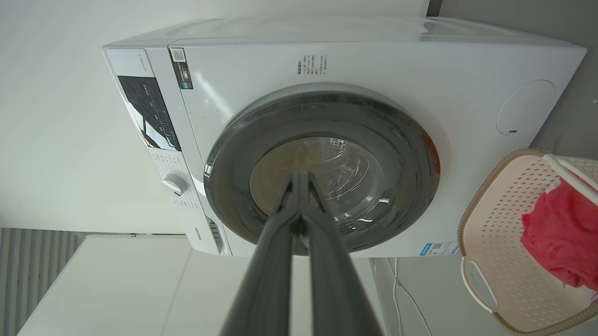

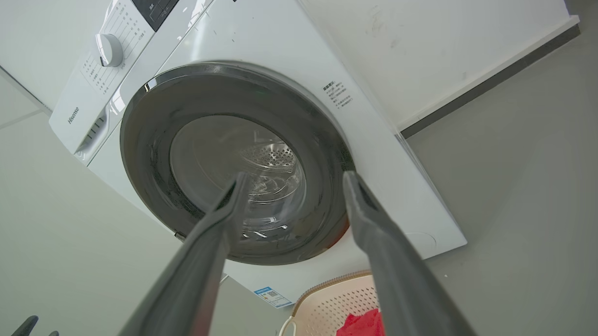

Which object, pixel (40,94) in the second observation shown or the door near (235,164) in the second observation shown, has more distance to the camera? pixel (40,94) in the second observation shown
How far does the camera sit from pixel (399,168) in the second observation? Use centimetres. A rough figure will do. 47
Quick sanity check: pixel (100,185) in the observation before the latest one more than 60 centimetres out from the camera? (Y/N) Y
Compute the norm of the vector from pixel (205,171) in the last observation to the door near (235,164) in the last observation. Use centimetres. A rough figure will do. 8
